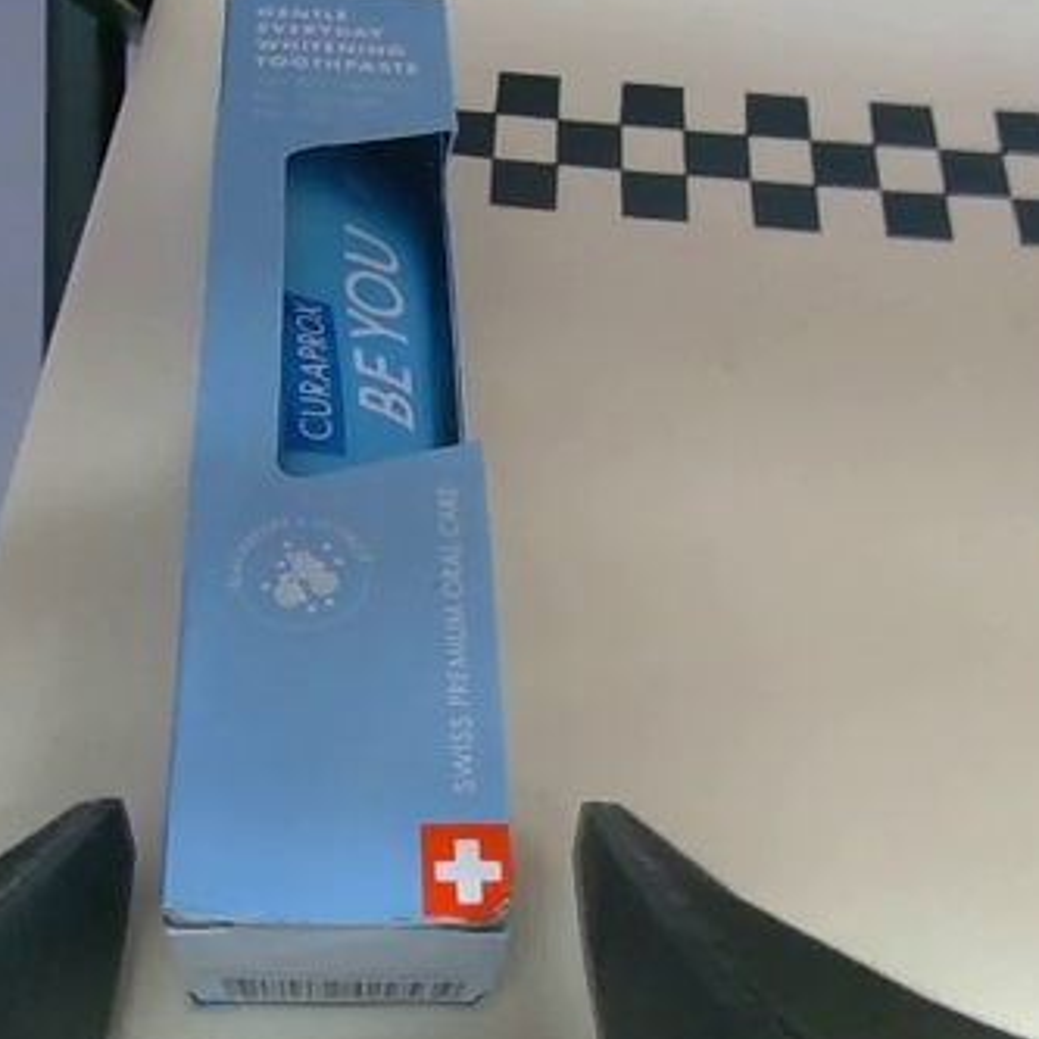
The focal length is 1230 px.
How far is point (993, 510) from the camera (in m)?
0.19
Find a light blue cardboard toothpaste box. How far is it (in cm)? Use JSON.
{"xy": [338, 872], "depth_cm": 12.5}
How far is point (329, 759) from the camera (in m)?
0.13
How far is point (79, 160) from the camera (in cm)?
26.4
